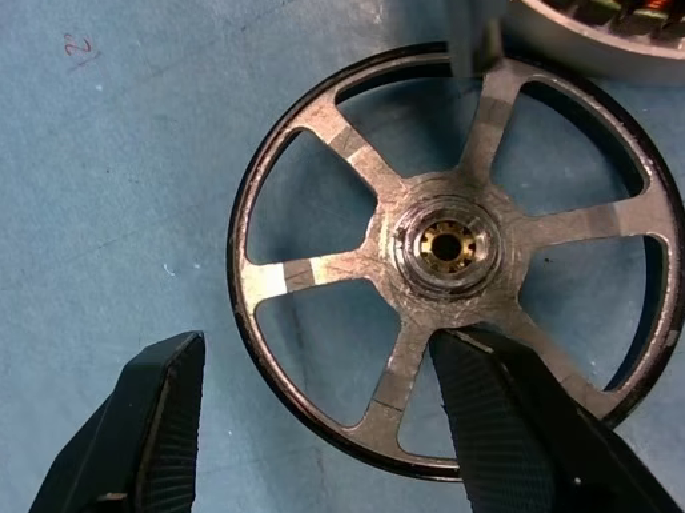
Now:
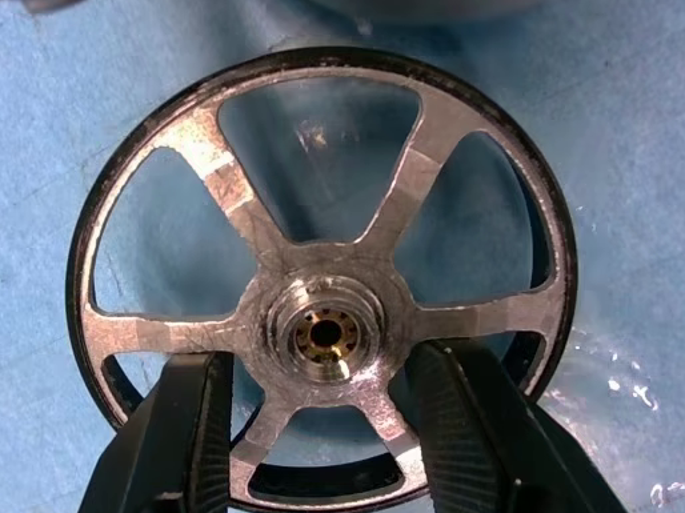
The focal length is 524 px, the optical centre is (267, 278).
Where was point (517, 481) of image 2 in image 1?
on the gripper
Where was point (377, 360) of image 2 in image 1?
moved
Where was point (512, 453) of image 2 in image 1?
on the gripper
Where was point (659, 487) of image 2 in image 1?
out of view
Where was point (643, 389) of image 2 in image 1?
out of view
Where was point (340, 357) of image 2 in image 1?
moved
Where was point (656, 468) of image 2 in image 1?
out of view
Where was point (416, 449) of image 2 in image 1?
hidden
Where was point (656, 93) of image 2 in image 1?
out of view
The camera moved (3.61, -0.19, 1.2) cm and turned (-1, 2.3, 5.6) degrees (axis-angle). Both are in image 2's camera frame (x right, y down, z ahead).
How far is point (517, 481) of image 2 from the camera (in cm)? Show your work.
Match in image 1: it moves with the camera, so can't triangulate
Estimated depth ≈ 6.2 cm
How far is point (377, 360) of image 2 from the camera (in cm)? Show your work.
Match in image 1: it moved, so can't triangulate
Estimated depth ≈ 9.4 cm
